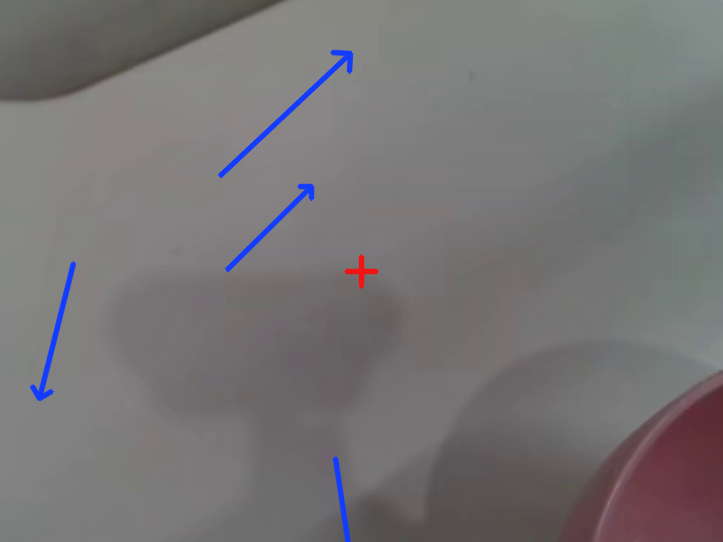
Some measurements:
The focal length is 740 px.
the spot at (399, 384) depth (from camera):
25.6 centimetres
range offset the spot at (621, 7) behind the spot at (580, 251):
5.3 centimetres
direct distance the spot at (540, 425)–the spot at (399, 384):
5.0 centimetres
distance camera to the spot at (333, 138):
29.8 centimetres
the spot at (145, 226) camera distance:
27.6 centimetres
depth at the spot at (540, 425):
25.3 centimetres
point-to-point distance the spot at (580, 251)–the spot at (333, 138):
10.6 centimetres
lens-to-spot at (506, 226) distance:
28.5 centimetres
